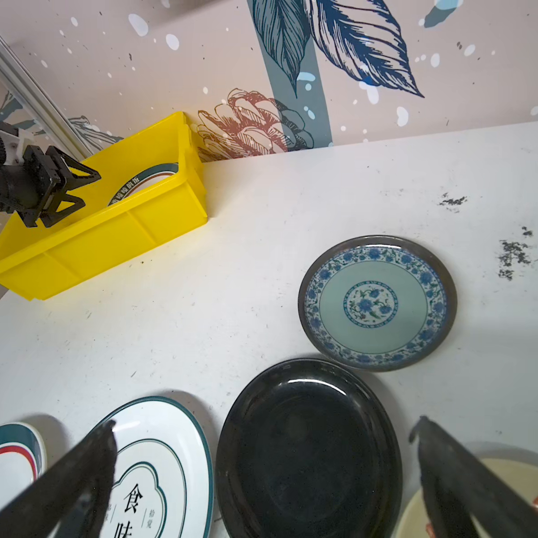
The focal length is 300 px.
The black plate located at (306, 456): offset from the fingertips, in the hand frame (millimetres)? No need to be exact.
right by 32, then down by 160, then forward by 99
